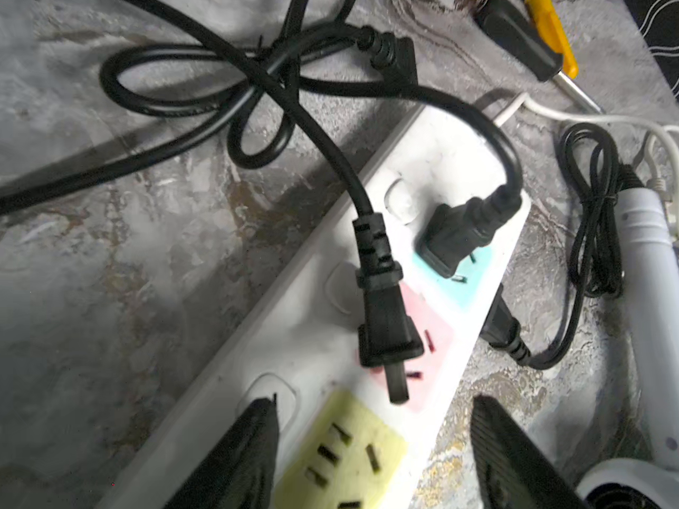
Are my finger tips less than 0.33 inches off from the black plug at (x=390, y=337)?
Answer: No.
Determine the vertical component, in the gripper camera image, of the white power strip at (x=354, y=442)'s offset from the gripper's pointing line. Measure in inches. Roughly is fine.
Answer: Down 1 inch.
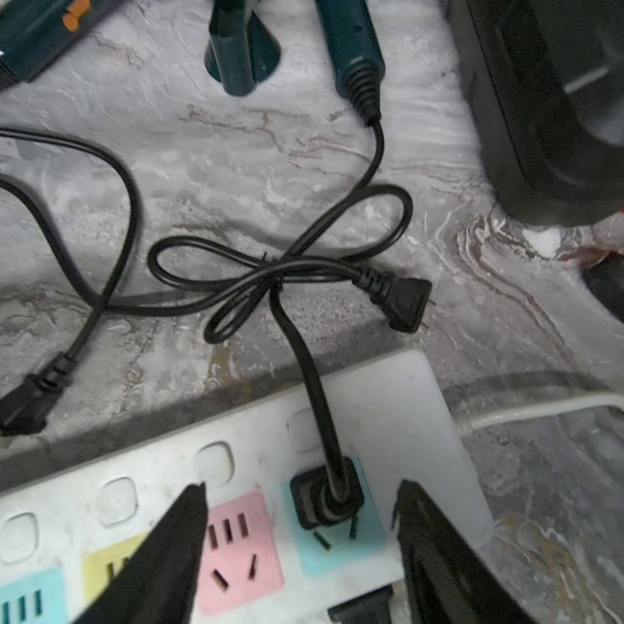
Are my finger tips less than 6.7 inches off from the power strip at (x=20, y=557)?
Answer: Yes.
